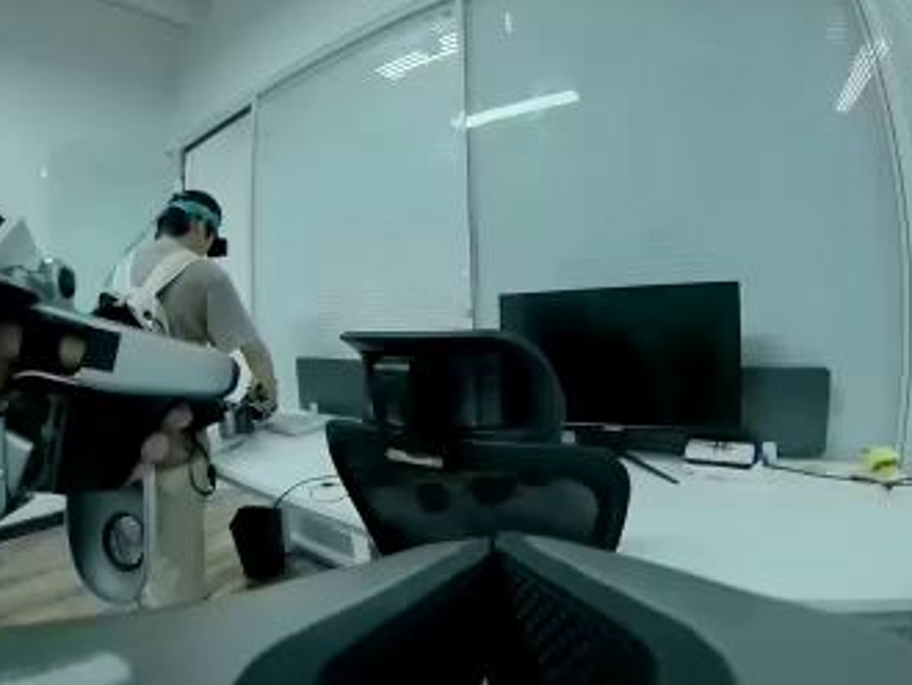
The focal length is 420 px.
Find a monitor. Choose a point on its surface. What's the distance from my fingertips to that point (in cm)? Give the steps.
Where the fingertips would meet: pixel (465, 528), depth ≈ 10.7 cm
Monitor: pixel (623, 349), depth ≈ 101.0 cm
Ahead = object depth − fingertip depth = 101.0 − 10.7 = 90.3 cm
Right of the fingertips ≈ 33.4 cm
Down from the fingertips ≈ -1.0 cm
Straight-line distance = √(ahead² + right² + down²) = √(90.3² + 33.4² + (-1.0)²) = 96.3 cm
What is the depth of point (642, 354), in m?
0.99
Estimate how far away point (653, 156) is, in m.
1.08
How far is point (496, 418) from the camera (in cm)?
53.9
